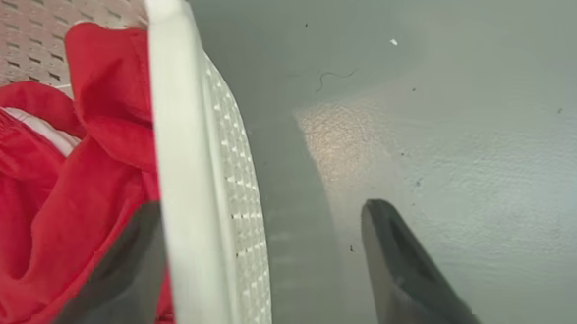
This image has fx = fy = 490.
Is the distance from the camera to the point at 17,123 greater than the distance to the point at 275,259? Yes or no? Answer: No
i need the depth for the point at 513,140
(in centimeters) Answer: 23.2 cm
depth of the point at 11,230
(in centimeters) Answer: 19.1 cm
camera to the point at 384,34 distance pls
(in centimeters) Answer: 25.0 cm
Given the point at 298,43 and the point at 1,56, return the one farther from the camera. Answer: The point at 298,43
